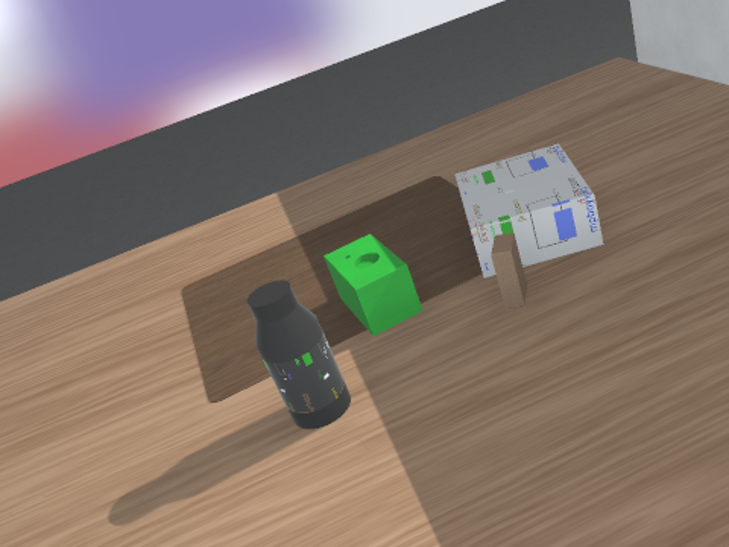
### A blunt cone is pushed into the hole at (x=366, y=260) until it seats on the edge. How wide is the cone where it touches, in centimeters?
Around 2.3 cm

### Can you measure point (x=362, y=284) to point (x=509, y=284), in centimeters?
Around 11.4 cm

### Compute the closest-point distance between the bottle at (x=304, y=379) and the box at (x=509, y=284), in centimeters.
Around 13.6 cm

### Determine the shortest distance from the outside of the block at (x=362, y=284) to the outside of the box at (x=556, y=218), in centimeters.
Around 6.0 cm

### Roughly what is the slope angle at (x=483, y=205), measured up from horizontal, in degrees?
Around 0°

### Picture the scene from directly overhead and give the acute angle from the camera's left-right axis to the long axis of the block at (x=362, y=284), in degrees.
Around 68°

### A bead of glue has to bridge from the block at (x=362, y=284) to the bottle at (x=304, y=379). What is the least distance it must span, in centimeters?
Around 5.9 cm

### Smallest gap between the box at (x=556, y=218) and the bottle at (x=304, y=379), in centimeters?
Around 15.4 cm

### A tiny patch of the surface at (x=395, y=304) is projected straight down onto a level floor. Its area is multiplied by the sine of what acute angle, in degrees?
Around 0°

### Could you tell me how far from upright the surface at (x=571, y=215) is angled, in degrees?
Around 0°

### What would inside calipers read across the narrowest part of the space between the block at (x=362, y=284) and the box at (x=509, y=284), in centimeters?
Around 7.0 cm

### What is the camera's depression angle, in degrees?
Around 27°

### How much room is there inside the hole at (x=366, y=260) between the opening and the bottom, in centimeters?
Around 0.6 cm

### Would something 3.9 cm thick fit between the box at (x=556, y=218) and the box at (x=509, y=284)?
No

